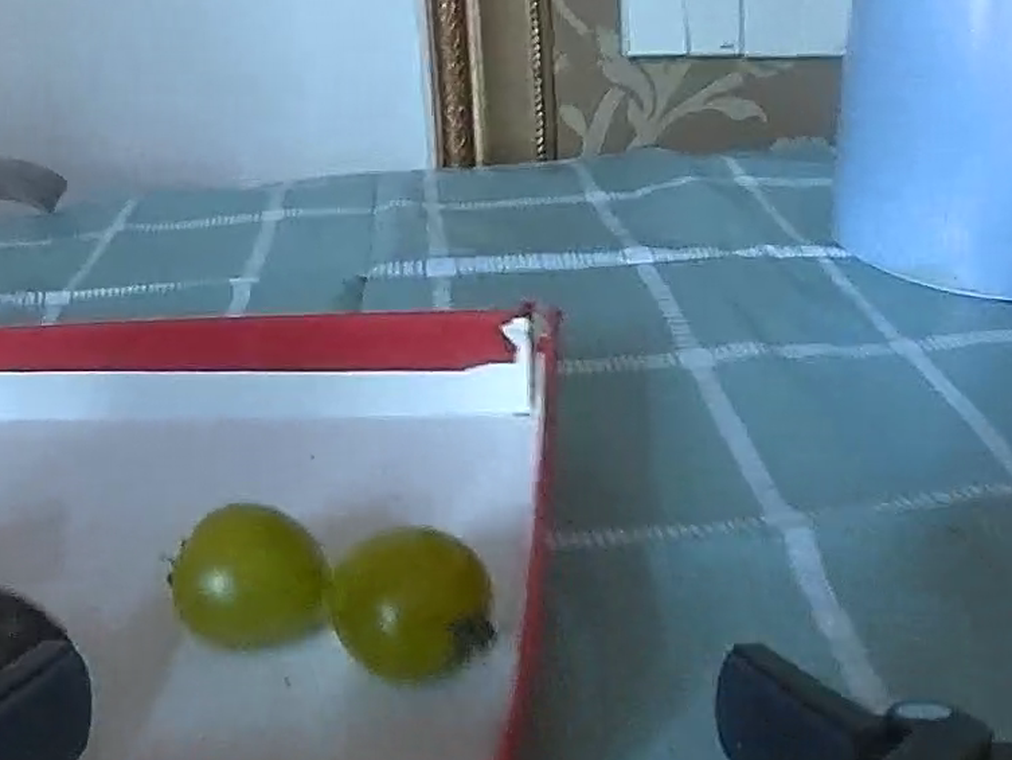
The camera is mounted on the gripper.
### If x runs from the photo's left edge rightward, is the blue kettle's x minus the green tomato located at (414, 591)'s x negative?
A. yes
B. no
B

### Trimming a strip off just one side edge, which side, right or left, would you crop to cut out the green tomato located at (414, 591) but keep the blue kettle?
A. left
B. right
A

